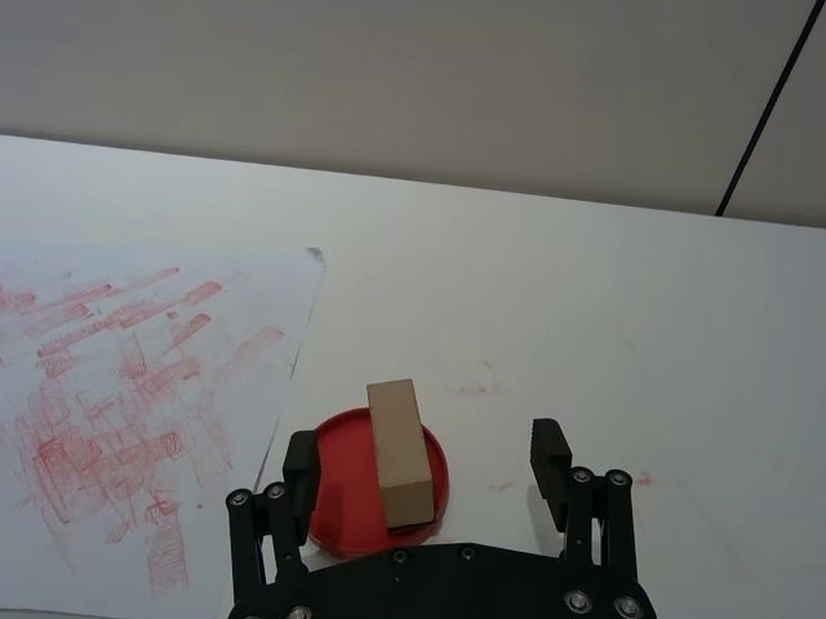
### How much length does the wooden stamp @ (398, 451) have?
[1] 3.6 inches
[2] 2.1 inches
2

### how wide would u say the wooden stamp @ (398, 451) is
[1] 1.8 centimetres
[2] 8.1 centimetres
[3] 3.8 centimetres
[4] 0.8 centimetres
1

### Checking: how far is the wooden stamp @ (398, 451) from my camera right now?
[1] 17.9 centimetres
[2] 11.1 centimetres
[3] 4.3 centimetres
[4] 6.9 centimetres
1

